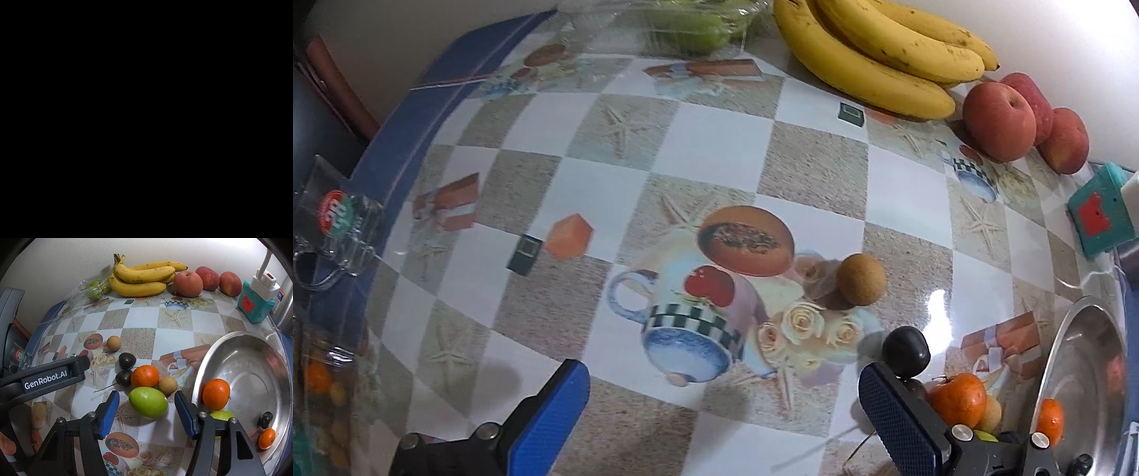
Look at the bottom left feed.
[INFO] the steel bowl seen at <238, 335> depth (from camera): 12.8 centimetres
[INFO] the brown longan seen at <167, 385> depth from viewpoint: 13.3 centimetres
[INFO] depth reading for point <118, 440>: 13.2 centimetres
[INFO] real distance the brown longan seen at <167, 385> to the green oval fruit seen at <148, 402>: 3.8 centimetres
